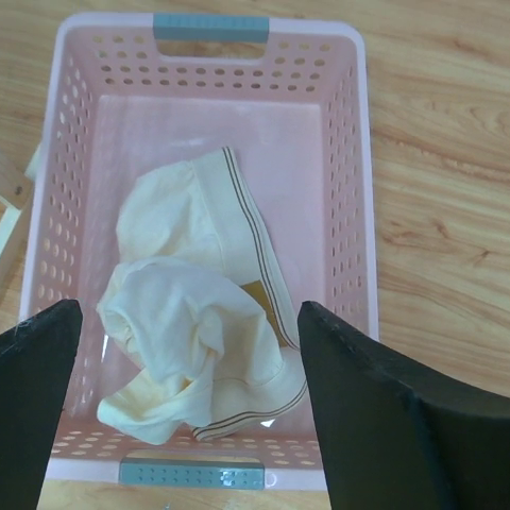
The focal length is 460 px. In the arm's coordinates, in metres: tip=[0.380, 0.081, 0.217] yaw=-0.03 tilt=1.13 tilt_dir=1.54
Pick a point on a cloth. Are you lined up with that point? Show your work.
Cloth: pixel (197, 313)
Where the gripper would land, going straight down: (195, 336)
Error right in the image ≈ 0.001 m
Error up in the image ≈ 0.011 m
Image right, in the arm's axes = (cos(yaw), sin(yaw)) = (cos(-0.03), sin(-0.03)) = (1.000, -0.030)
Image up, in the arm's axes = (-sin(yaw), cos(yaw)) = (0.030, 1.000)
Move = error right × image right + error up × image up = 0.001 × (1.000, -0.030) + 0.011 × (0.030, 1.000) = (0.001, 0.011) m
New position = tip + move = (0.380, 0.081) + (0.001, 0.011) = (0.381, 0.092) m
Length of the move = √(0.001² + 0.011²) = 0.011 m
Lined up (within 0.02 m)? 0.011 < 0.02, so yes
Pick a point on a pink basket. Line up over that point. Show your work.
Pink basket: pixel (147, 108)
Where the gripper would land, going straight down: (195, 336)
Error right in the image ≈ -0.045 m
Error up in the image ≈ 0.198 m
Image right, in the arm's axes = (cos(yaw), sin(yaw)) = (cos(-0.03), sin(-0.03)) = (1.000, -0.030)
Image up, in the arm's axes = (-sin(yaw), cos(yaw)) = (0.030, 1.000)
Move = error right × image right + error up × image up = -0.045 × (1.000, -0.030) + 0.198 × (0.030, 1.000) = (-0.039, 0.199) m
New position = tip + move = (0.380, 0.081) + (-0.039, 0.199) = (0.341, 0.280) m
Length of the move = √((-0.039)² + 0.199²) = 0.203 m
Already lined up (within 0.02 m)? 0.203 ≥ 0.02, so no
